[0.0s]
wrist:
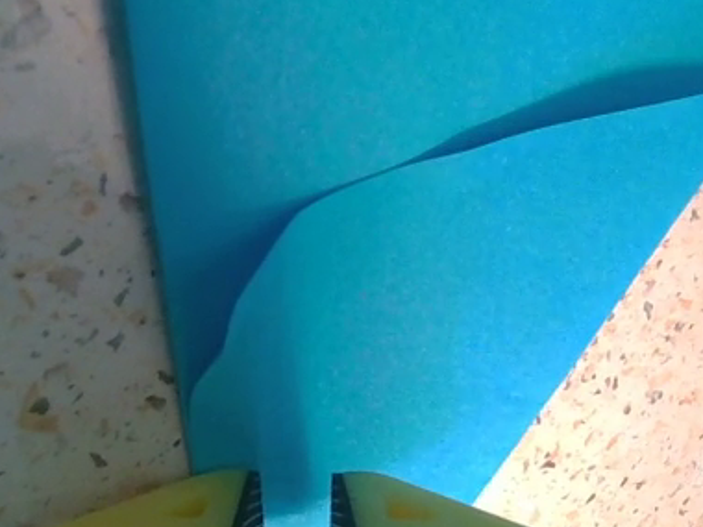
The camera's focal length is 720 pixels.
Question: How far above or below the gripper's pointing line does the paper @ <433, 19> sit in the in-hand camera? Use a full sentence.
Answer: In the gripper's frame, the paper @ <433, 19> sits relative to its pointing line, up or down, at 5.8 cm up.

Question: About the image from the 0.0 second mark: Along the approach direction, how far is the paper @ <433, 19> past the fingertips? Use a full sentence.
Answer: Looking down the gripper's axis, the fingertips are behind the paper @ <433, 19> by 1.9 cm.

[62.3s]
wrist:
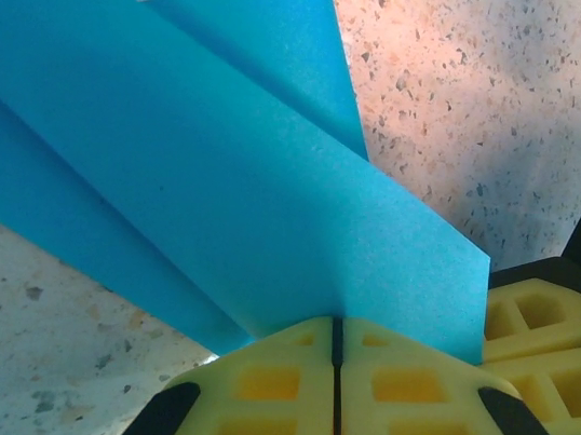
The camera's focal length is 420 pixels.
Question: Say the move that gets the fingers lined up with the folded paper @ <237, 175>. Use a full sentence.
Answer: In the wrist camera view, aligning the jaws with the folded paper @ <237, 175> takes a move of 1.9 cm to the left and 3.9 cm up.

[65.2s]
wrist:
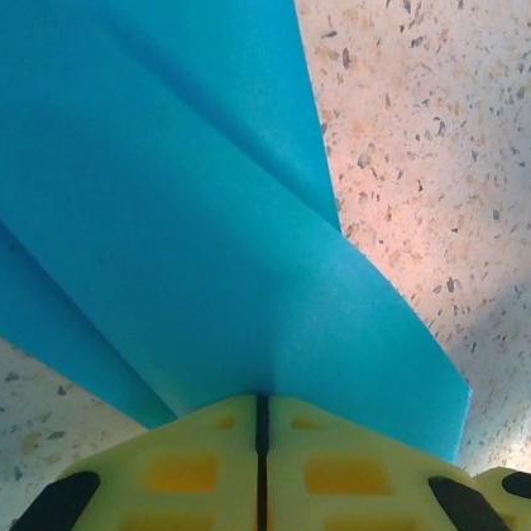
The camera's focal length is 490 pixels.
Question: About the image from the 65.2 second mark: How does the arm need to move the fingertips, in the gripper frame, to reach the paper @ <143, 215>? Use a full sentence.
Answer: To touch the paper @ <143, 215>, the robot must shift its gripper 1.9 cm to the left, 4.1 cm up and 0.4 cm forward.

